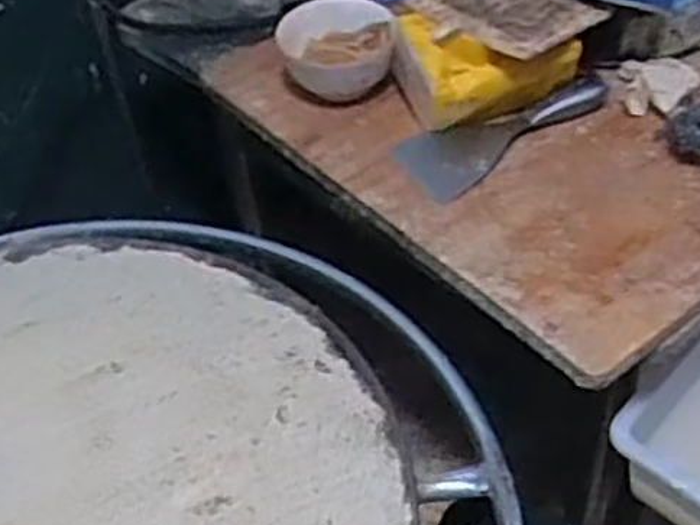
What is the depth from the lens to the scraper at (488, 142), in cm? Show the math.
Opposite edges: (397, 160), (608, 88)
True size across the view ≈ 21.5 cm
Size in the image = √((608 - 397)² + (160 - 88)²) = 223 px
Focal length ≈ 930 px
Distance = focal length · true size / size in the image = 930 · 21.5 / 223 = 89.7 cm
